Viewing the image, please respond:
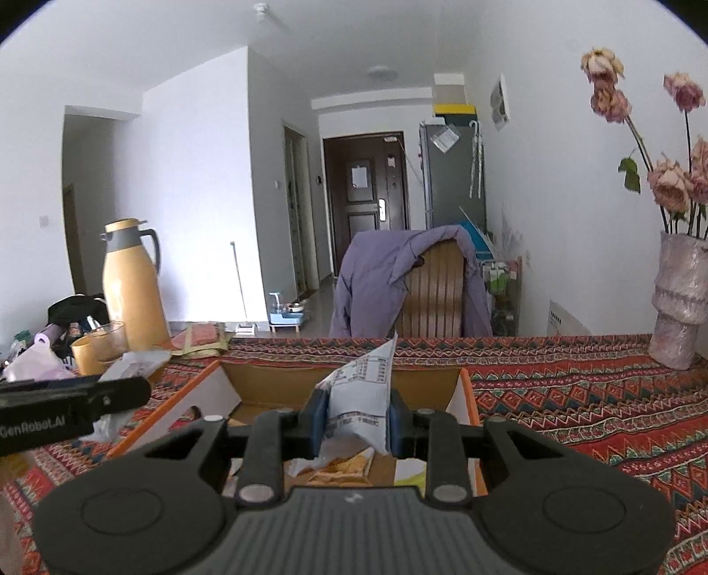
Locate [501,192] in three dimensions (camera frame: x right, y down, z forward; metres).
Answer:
(1.074, -0.940, 2.124)

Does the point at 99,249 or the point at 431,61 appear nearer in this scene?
the point at 431,61

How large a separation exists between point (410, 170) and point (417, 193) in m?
0.346

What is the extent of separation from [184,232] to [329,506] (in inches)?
129.09

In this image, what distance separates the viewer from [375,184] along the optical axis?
442.4 centimetres

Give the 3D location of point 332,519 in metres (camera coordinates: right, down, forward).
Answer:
(-0.004, 0.035, 0.050)

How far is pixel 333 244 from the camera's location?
15.676 feet

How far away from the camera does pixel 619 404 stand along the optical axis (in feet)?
1.119

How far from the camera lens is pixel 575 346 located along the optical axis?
52.7 cm

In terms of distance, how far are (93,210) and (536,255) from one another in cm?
441.4

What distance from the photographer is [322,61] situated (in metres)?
2.687

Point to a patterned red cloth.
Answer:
(575, 398)

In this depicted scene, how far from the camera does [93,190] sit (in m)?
2.774

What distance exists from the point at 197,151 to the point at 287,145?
3.771ft

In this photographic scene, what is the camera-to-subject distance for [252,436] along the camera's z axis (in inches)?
3.14

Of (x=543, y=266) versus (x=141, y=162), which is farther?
(x=141, y=162)

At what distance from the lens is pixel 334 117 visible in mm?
4122

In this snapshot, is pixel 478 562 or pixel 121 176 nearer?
pixel 478 562
